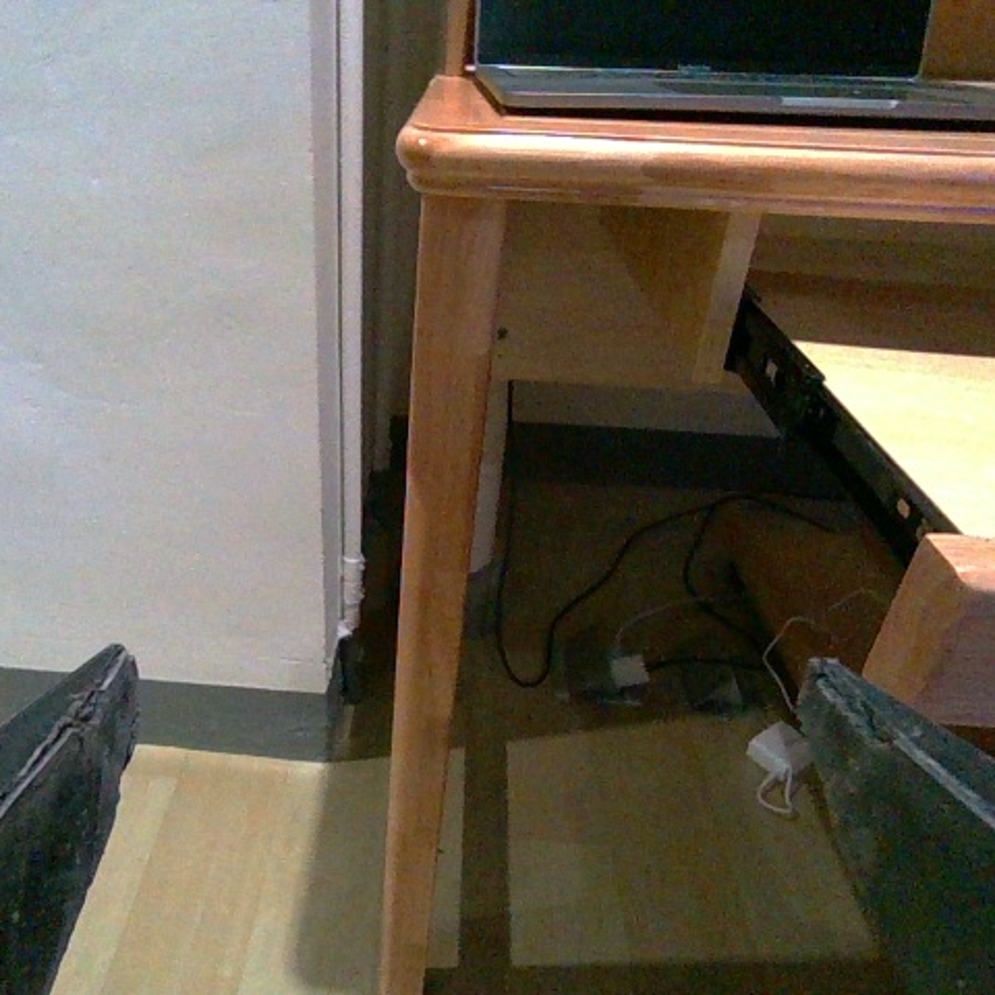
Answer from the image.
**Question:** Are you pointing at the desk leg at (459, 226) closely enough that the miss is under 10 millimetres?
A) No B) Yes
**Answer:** A

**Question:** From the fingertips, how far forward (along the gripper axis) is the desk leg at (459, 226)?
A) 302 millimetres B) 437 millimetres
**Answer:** A

